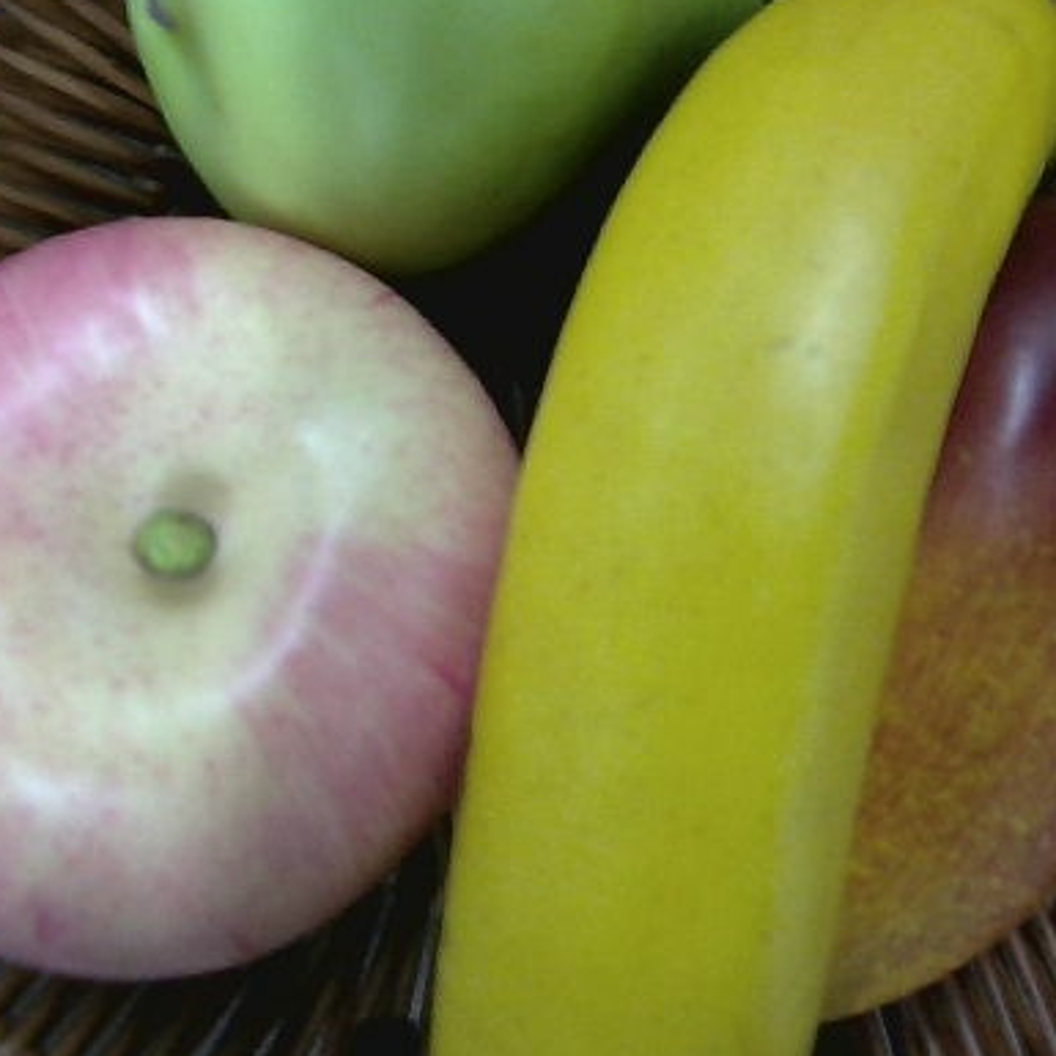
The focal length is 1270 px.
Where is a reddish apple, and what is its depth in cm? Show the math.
Location: (138, 566)
Opposite edges: (61, 972), (202, 220)
Span in pixels = √((202 − 61)² + (972 − 220)²) = 765 px
Real span ≈ 7.7 cm
Depth = focal length × real span ÷ span in pixels = 1270 × 7.7 ÷ 765 = 12.8 cm
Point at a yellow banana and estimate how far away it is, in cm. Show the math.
Location: (777, 305)
Opposite edges: (527, 453), (907, 570)
Span in pixels = √((907 − 527)² + (570 − 453)²) = 398 px
Real span ≈ 3.8 cm
Depth = focal length × real span ÷ span in pixels = 1270 × 3.8 ÷ 398 = 12.1 cm
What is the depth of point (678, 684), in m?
0.115
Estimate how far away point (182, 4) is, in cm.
13.9
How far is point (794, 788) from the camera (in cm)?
11.6
